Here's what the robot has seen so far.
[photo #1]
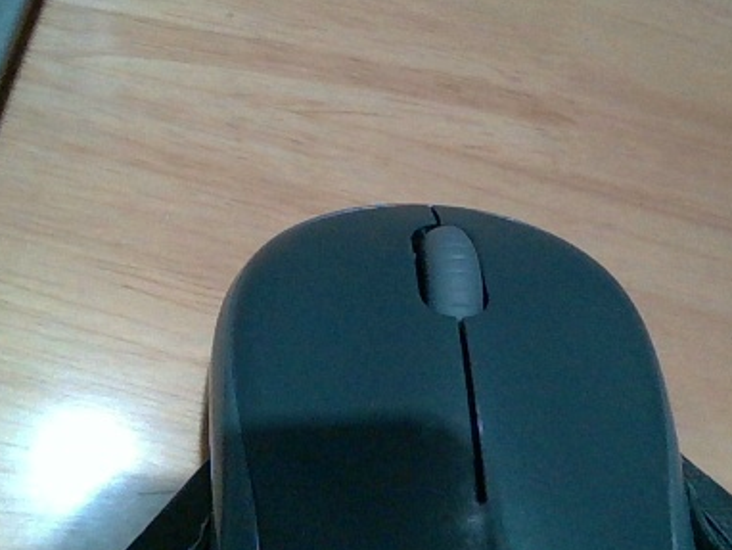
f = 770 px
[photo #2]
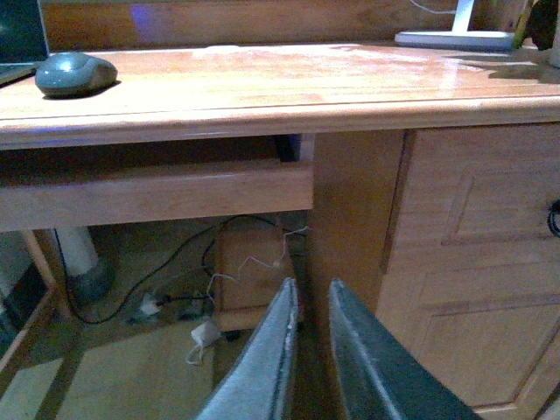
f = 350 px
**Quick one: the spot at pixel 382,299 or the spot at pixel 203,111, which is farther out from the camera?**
spot at pixel 382,299

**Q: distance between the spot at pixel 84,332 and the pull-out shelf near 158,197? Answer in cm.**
85.8

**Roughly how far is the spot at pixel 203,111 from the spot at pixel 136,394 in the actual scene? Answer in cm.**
80.7

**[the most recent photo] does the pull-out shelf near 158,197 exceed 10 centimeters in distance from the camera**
Yes

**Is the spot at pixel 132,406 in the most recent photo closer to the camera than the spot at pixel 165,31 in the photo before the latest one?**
No

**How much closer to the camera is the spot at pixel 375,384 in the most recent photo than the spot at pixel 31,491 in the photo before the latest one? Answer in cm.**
4.5

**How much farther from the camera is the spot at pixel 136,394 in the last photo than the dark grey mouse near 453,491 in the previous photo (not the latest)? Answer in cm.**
76.6

